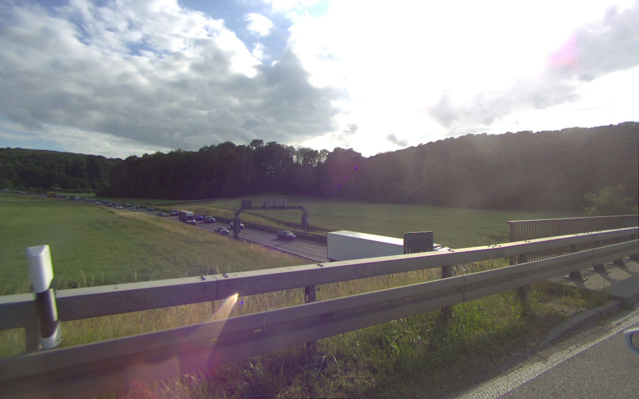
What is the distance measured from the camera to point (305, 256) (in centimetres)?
3337

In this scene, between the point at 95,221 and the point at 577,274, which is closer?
the point at 577,274

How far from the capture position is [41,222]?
58922 millimetres

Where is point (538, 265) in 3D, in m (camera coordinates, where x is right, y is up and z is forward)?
(3.23, -0.91, 4.88)

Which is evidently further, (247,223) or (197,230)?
(247,223)

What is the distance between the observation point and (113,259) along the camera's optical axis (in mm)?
30402

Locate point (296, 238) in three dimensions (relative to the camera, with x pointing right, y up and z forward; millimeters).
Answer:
(-4398, -5922, 55699)

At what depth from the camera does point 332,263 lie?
29106 millimetres

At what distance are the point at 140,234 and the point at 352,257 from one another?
1249 inches

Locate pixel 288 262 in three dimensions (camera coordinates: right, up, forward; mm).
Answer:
(-3371, -5782, 32646)

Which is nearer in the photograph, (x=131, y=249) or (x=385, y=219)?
(x=131, y=249)

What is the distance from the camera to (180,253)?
3294 cm

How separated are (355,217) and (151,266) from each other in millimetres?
55075

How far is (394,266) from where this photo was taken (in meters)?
30.3

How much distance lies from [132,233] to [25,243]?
12.4m

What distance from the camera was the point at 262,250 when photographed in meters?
39.2

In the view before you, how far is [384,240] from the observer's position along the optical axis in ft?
102

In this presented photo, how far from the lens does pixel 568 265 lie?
6449 mm

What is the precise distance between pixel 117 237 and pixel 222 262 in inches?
878

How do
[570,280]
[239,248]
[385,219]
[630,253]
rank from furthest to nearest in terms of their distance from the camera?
1. [385,219]
2. [239,248]
3. [630,253]
4. [570,280]

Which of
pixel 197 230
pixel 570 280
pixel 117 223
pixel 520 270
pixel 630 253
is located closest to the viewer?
pixel 520 270

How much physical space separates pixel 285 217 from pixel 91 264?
5155 cm

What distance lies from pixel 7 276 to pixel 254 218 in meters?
55.7
